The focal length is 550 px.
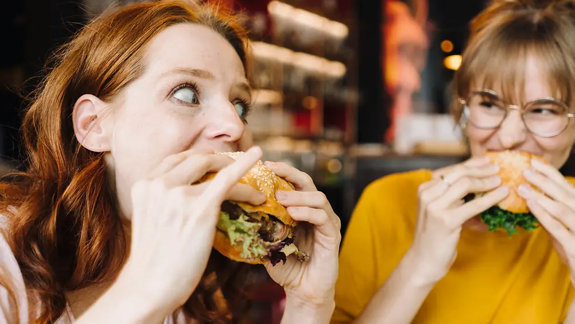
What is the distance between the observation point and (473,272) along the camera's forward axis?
5.35 feet

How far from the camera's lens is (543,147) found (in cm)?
162

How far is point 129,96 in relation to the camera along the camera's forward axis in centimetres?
111

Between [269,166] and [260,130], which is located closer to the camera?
[269,166]

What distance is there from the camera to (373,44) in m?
9.95

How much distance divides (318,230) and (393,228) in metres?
0.60

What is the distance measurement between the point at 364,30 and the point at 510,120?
8716 mm

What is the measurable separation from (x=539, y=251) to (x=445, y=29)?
5731 millimetres

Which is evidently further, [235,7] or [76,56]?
[235,7]

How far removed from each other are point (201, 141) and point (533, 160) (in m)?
0.89

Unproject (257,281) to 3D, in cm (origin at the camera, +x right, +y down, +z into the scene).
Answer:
(-24, 98, 461)

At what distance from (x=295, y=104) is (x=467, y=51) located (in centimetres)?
632

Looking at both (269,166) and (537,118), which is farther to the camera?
(537,118)

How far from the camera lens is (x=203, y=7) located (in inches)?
55.7

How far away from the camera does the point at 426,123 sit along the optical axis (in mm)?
5616

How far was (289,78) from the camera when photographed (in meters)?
7.90

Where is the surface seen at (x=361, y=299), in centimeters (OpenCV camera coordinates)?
(22, 40, 162)

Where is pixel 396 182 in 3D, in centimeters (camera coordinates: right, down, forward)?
(36, 7, 182)

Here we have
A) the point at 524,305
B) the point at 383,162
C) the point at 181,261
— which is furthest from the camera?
the point at 383,162

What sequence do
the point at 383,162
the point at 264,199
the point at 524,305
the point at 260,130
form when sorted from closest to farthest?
the point at 264,199 < the point at 524,305 < the point at 383,162 < the point at 260,130

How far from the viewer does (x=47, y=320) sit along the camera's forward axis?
3.35ft

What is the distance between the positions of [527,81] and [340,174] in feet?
21.5

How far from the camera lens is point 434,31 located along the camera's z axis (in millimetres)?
7245
